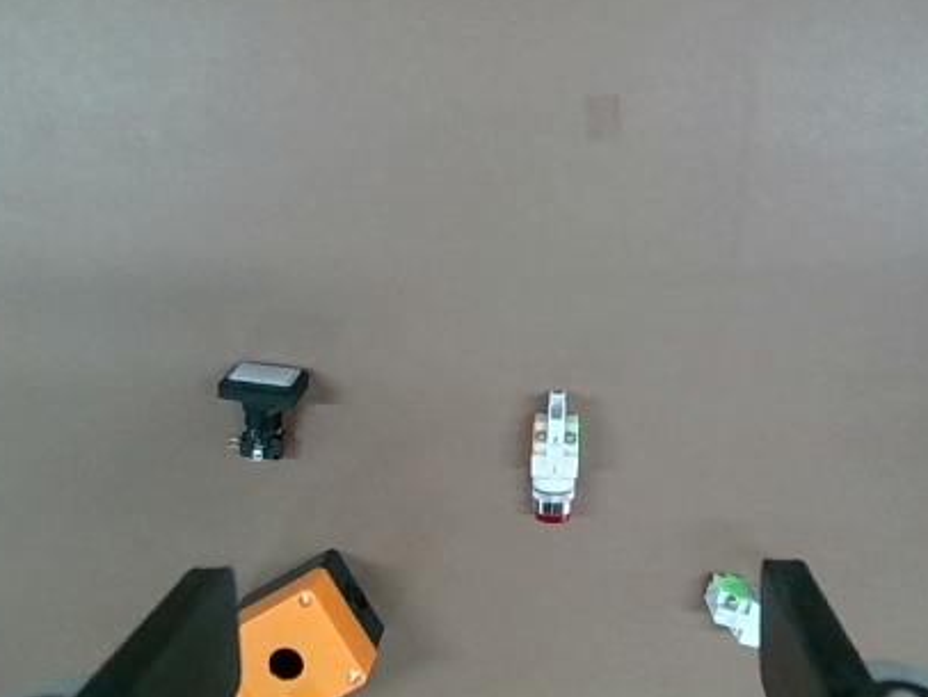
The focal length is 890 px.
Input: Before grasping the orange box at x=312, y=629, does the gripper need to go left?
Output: yes
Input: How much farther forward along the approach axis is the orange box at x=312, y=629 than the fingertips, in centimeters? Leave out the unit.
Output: 36.2
